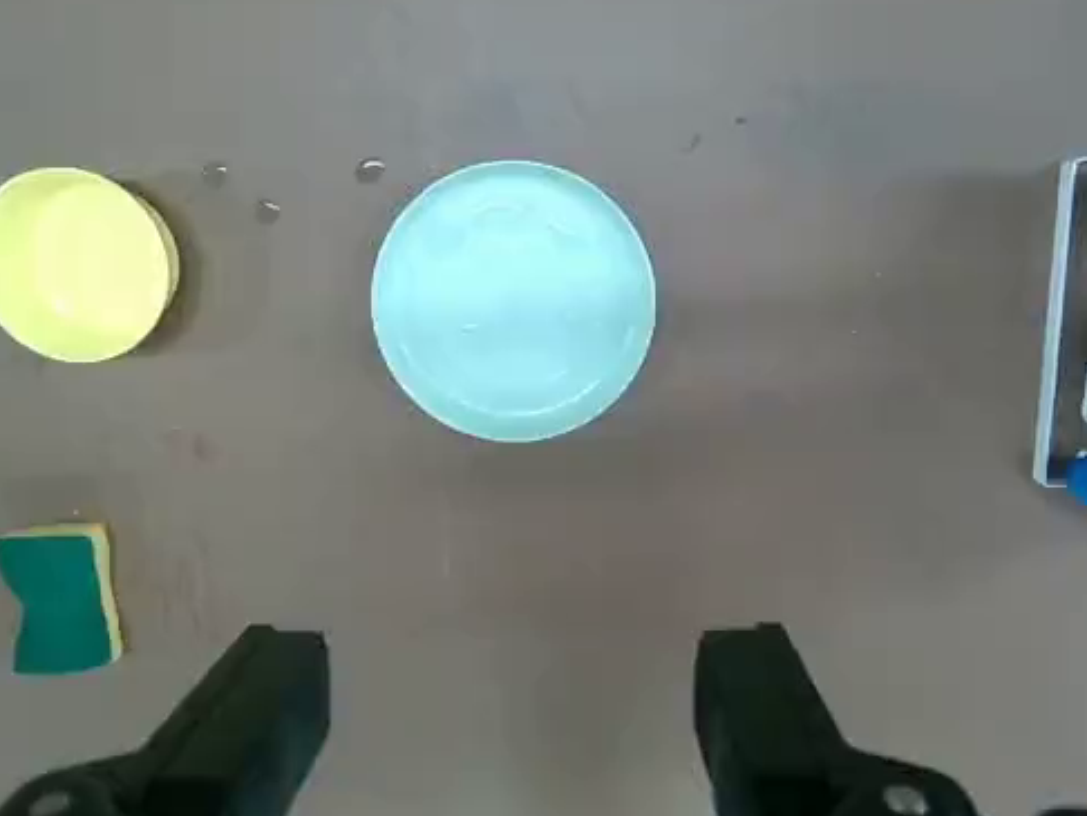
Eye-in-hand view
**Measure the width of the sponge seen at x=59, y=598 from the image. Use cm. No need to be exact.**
7 centimeters

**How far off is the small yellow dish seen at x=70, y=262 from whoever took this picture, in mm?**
556 millimeters

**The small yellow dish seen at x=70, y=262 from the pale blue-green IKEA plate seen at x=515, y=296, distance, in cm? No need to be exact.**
29 centimeters

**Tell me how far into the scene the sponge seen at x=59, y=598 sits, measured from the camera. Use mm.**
598 millimeters

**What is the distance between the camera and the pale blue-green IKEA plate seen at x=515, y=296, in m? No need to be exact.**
0.58 meters

